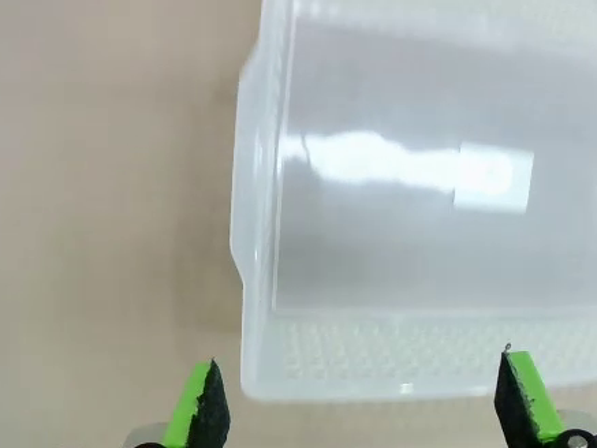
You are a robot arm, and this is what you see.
> please estimate depth for the spot at pixel column 364, row 226
Answer in a sentence.
From where the picture was taken, the spot at pixel column 364, row 226 is about 28.1 cm away.
> Is the spot at pixel column 156, row 180 less than 48 cm from the camera?
yes
> distance from camera to the spot at pixel column 171, row 288? Answer in a sentence.
From the viewpoint of this photo, the spot at pixel column 171, row 288 is 28.1 cm away.
